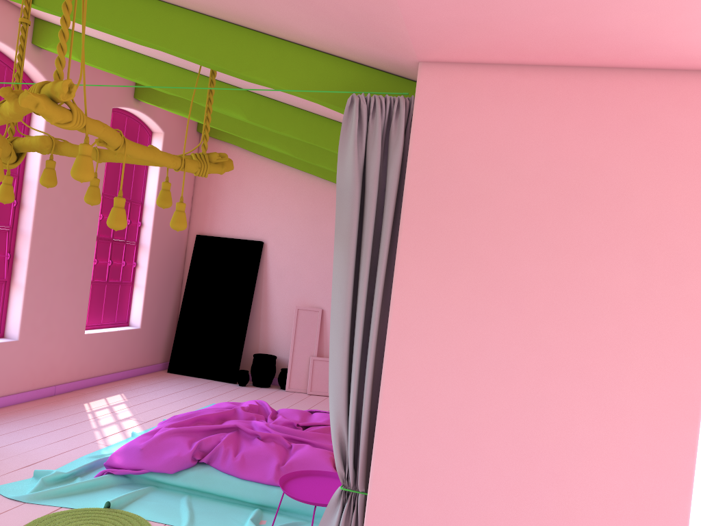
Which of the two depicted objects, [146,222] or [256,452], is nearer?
[256,452]

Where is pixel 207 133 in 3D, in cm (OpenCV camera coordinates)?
(-92, -88, 392)

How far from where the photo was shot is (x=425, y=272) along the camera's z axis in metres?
2.94

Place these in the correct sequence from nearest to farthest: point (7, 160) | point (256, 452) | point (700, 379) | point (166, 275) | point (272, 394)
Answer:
1. point (700, 379)
2. point (7, 160)
3. point (256, 452)
4. point (272, 394)
5. point (166, 275)

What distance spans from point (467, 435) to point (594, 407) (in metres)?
0.59

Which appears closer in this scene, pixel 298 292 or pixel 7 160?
pixel 7 160

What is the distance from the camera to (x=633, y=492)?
2.68 metres

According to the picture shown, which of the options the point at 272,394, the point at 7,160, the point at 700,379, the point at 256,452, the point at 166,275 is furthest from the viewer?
the point at 166,275

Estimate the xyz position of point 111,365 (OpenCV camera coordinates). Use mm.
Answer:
(-3265, 1305, 8310)

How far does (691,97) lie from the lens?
2685 millimetres

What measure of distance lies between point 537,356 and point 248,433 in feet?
9.72

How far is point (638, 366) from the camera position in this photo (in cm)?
270

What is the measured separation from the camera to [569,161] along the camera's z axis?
2.80 metres

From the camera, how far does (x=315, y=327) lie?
9.25 metres

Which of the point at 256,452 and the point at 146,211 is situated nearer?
the point at 256,452

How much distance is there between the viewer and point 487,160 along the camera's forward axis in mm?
2886

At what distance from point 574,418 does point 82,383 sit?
6690 millimetres

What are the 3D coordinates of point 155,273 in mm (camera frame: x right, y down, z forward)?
(-2926, 54, 9088)

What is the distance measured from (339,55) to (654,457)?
2565 millimetres

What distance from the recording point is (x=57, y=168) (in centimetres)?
689

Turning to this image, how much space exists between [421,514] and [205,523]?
6.57ft

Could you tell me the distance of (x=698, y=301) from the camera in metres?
2.65

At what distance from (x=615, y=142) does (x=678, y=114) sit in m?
0.29
